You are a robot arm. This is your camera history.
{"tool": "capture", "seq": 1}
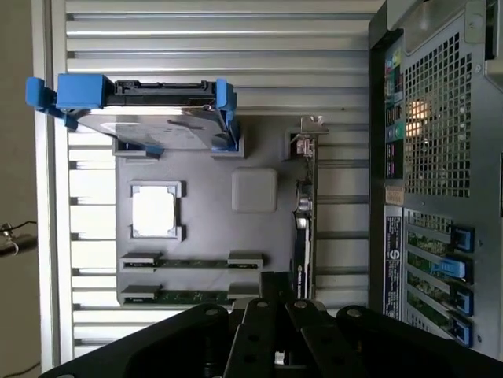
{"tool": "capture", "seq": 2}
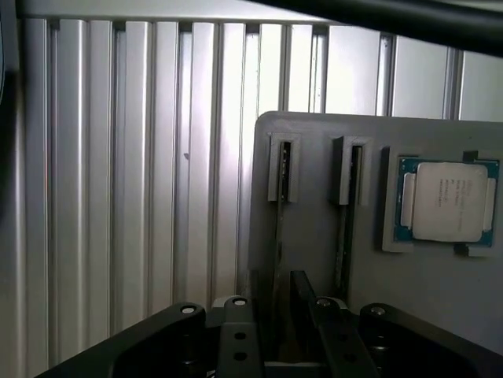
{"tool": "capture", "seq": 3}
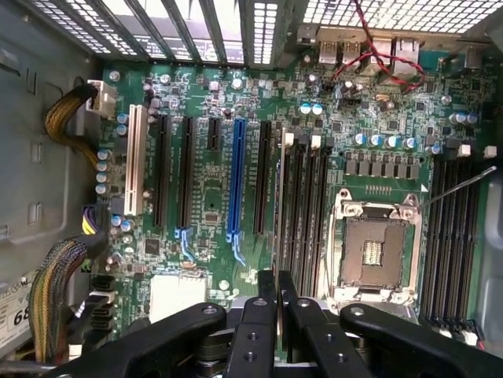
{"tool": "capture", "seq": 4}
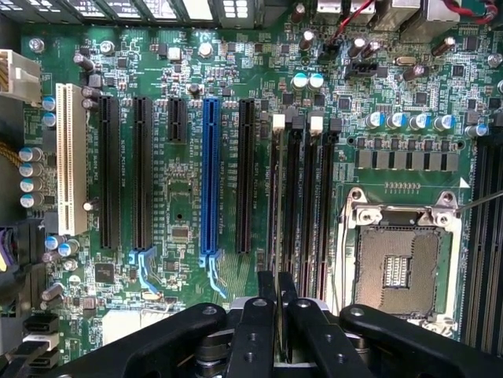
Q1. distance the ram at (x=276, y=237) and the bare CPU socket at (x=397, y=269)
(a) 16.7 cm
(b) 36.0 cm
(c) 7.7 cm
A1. c

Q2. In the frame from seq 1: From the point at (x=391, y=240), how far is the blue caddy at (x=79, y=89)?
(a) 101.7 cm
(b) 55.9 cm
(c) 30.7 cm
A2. c

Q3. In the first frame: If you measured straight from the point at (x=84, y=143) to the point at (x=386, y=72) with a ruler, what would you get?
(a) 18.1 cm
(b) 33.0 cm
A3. b

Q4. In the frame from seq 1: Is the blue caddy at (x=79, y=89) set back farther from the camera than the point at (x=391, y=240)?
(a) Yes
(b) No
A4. b

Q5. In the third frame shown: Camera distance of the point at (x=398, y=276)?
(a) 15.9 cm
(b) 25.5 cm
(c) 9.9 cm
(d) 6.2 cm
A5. b

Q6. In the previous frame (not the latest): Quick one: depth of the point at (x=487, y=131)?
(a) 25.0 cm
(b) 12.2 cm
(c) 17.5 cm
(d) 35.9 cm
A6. a

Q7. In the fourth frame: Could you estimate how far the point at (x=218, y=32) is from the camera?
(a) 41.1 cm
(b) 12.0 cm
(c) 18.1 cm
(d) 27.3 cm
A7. c

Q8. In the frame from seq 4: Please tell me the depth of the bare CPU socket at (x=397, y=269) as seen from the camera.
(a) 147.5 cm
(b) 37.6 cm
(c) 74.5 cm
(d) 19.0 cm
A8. d

